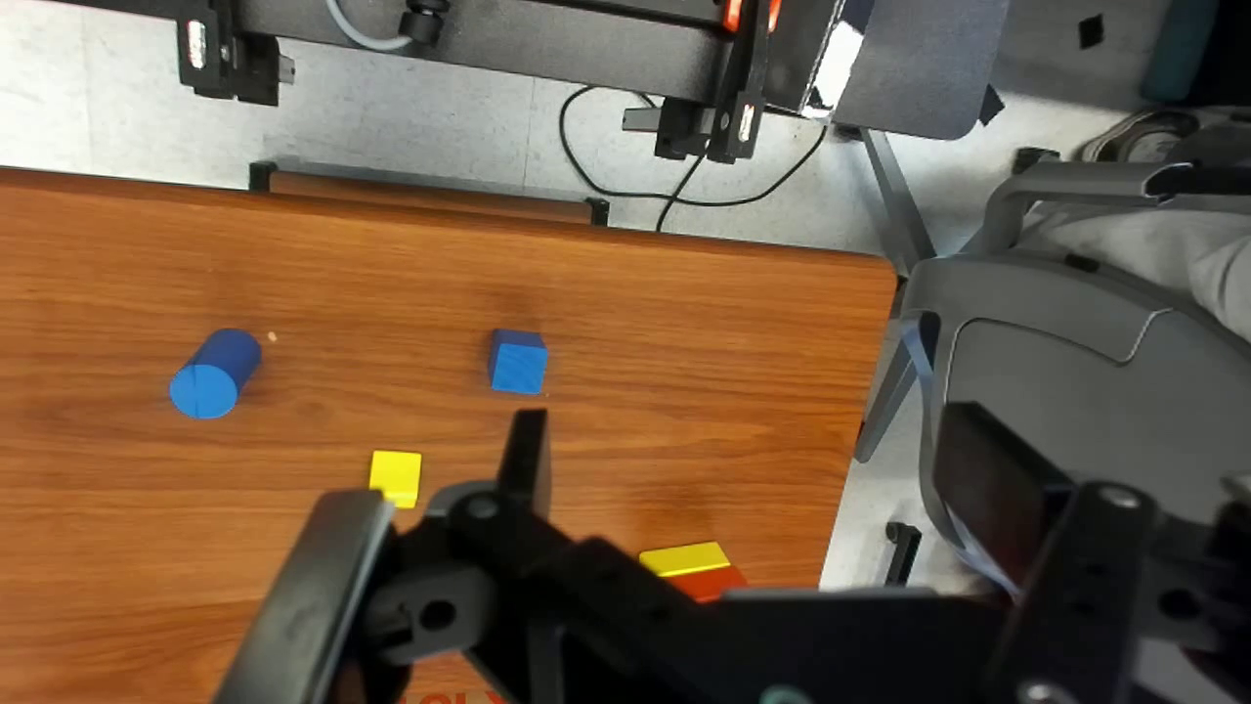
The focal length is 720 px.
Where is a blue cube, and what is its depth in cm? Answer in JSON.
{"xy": [519, 364], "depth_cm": 42.5}
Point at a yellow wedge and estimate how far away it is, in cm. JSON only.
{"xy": [396, 476], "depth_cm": 45.6}
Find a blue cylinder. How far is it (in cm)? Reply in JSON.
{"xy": [218, 374], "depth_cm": 35.6}
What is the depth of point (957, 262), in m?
0.827
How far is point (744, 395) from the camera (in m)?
0.509
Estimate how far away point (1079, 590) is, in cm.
8.9
